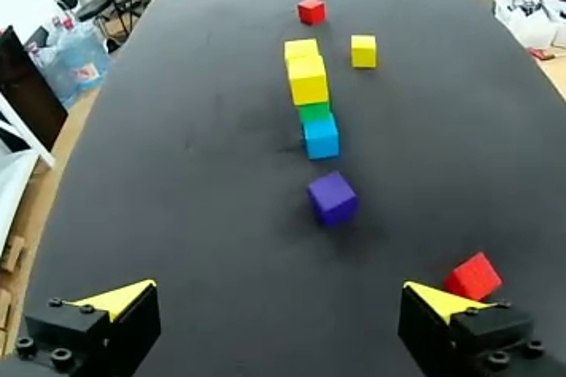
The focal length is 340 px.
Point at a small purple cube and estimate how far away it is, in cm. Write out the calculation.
Location: (334, 201)
Edge pixels: (324, 177), (343, 220)
Size in pixels = √((343 − 324)² + (220 − 177)²) = 47 px
Real size ≈ 3.9 cm
Depth = focal length × real size / size in pixels = 340 × 3.9 / 47 = 28.2 cm
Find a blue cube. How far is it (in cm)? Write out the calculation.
Location: (320, 132)
Edge pixels: (319, 119), (324, 157)
Size in pixels = √((324 − 319)² + (157 − 119)²) = 38 px
Real size ≈ 3.7 cm
Depth = focal length × real size / size in pixels = 340 × 3.7 / 38 = 33.1 cm
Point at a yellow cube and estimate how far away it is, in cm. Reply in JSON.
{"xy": [306, 70], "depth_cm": 27.6}
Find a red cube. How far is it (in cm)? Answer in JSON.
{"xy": [472, 280], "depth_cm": 20.3}
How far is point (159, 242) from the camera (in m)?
0.297
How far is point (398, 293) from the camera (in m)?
0.236
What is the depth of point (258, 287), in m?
0.258
